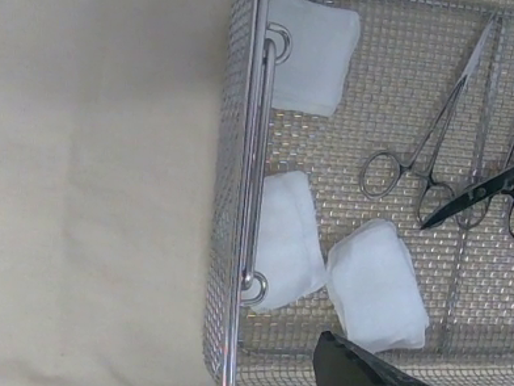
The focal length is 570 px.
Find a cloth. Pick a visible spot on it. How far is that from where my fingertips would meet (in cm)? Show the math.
Where the fingertips would meet: pixel (149, 340), depth ≈ 14.9 cm
Cloth: pixel (323, 26), depth ≈ 29.6 cm
Forward = object depth - fingertip depth = 29.6 - 14.9 = 14.7 cm
Right of the fingertips ≈ 8.5 cm
Down from the fingertips ≈ -14.7 cm
Total distance = √(forward² + right² + down²) = √(14.7² + 8.5² + (-14.7)²) = 22.5 cm
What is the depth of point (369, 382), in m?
0.109
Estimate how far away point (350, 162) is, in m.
0.325
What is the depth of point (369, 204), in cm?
33.3
